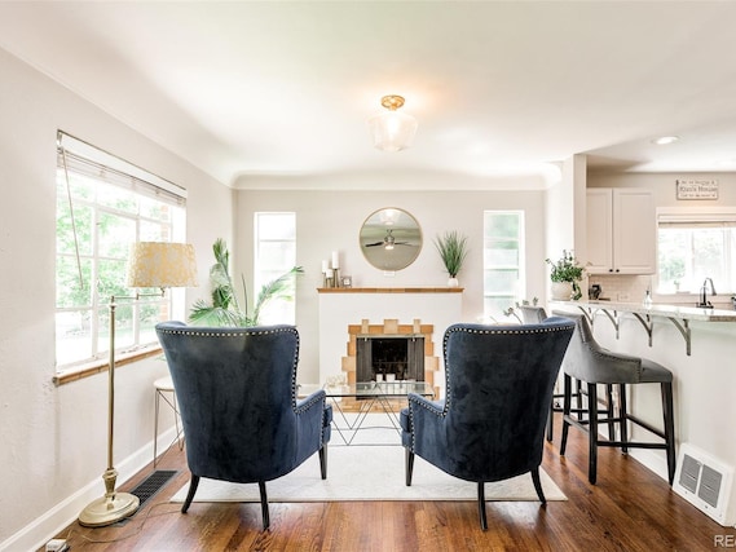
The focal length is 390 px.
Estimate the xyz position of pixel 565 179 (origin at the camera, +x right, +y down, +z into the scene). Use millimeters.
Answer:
(2040, -997, 3922)

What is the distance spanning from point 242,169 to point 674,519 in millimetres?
4584

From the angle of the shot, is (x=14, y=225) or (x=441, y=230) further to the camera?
(x=441, y=230)

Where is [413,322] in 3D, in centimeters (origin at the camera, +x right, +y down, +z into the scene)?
(53, 53, 445)

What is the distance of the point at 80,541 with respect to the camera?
6.59 feet

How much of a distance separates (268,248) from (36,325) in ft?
9.42

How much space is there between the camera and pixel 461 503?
2.23 metres

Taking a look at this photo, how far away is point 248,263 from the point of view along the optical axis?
474cm

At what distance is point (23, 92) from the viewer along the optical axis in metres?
1.96

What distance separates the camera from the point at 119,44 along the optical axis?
79.7 inches

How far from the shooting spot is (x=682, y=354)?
2.34 metres

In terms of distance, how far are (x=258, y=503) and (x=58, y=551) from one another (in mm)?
901

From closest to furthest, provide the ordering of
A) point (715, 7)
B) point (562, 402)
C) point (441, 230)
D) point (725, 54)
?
point (715, 7) → point (725, 54) → point (562, 402) → point (441, 230)

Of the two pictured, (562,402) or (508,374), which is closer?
(508,374)

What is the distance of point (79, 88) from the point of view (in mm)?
2280

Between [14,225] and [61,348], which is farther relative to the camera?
[61,348]

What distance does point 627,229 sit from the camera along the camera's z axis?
3910 millimetres

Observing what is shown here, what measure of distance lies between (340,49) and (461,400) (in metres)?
1.91

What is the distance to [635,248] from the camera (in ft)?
12.8

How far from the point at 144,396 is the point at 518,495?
102 inches

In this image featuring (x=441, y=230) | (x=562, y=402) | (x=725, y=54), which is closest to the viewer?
(x=725, y=54)

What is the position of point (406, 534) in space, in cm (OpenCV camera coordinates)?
(20, 131, 196)

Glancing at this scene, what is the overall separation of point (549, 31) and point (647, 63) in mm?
741
